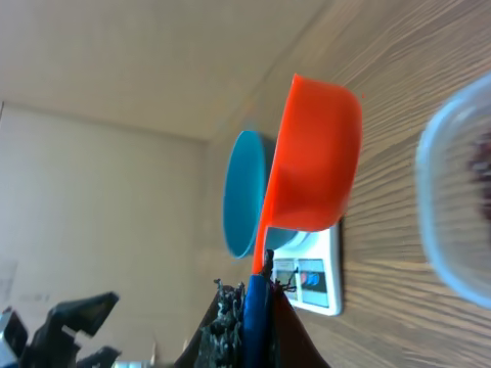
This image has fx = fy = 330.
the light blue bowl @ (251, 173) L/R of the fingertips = left
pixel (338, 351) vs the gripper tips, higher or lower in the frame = lower
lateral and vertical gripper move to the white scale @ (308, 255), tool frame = right by 0.056 m, then down by 0.180 m
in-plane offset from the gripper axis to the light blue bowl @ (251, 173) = left by 0.018 m, then down by 0.125 m
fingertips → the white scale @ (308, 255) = 0.324 m
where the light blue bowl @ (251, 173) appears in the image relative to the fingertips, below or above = above
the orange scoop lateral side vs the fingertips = right
